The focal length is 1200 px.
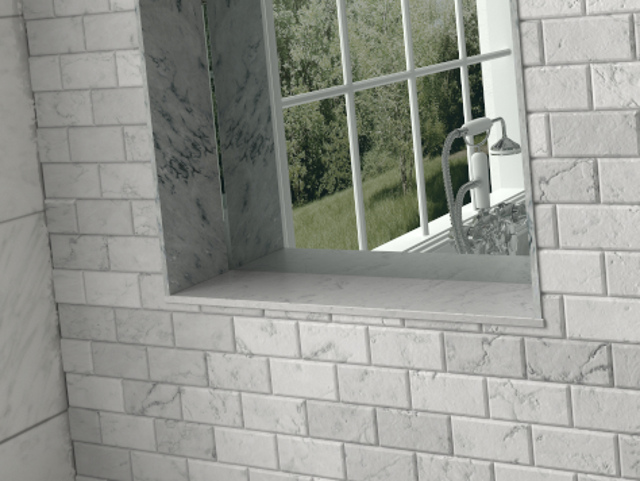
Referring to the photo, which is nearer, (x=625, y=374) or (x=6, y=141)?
(x=625, y=374)

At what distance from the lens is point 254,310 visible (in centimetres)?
206

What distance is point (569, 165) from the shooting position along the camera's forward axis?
171 cm

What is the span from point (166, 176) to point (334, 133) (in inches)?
12.0

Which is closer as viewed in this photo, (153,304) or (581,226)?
(581,226)

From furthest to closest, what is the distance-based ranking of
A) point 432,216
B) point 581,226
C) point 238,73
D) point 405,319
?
point 238,73
point 432,216
point 405,319
point 581,226

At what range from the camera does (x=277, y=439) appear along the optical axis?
210 centimetres

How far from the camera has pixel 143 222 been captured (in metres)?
2.15

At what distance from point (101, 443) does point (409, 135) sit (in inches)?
33.1

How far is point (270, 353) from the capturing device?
2.06 metres

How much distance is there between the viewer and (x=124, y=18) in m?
2.07

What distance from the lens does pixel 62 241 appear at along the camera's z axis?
2.26 m

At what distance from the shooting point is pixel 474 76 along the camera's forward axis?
195 centimetres

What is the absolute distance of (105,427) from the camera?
7.54 feet

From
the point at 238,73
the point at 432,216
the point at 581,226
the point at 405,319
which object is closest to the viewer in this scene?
the point at 581,226

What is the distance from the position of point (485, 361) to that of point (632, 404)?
23cm

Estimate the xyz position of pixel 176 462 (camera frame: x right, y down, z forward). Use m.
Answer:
(-0.26, 0.40, 2.23)

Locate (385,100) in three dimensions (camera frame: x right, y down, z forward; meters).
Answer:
(0.11, -0.24, 2.04)

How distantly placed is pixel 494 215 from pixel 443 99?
0.69ft

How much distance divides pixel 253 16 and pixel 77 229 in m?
0.51

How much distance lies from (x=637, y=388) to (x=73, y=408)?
111 centimetres

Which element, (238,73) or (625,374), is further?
(238,73)

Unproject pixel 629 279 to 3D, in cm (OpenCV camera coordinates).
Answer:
(44, 5, 170)
